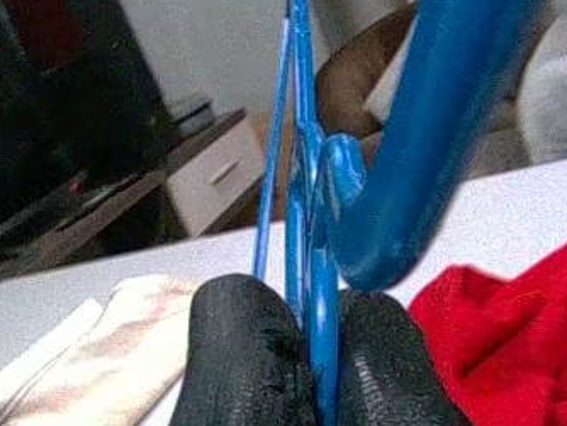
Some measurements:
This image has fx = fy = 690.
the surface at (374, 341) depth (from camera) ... 7.5 cm
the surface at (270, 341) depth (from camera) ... 7.4 cm
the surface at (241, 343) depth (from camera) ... 7.3 cm
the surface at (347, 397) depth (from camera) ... 7.1 cm
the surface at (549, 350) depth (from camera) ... 36.4 cm
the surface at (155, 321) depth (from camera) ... 60.6 cm
